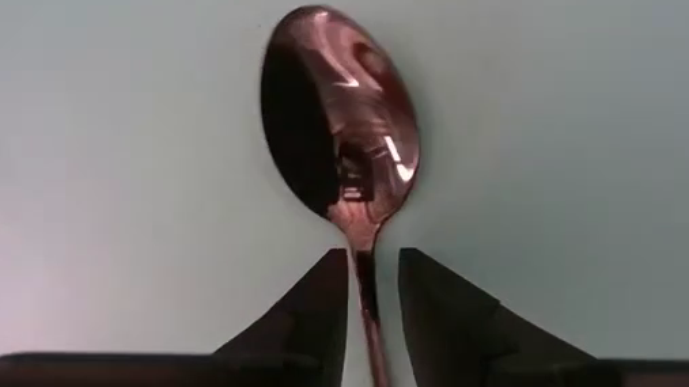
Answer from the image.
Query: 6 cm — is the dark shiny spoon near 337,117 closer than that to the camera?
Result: nope
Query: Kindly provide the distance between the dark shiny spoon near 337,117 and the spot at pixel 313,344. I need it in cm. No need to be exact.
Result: Roughly 6 cm in a straight line.
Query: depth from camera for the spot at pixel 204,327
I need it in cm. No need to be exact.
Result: Somewhere near 13 cm.
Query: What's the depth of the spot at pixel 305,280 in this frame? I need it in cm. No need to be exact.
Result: Maybe 8 cm.
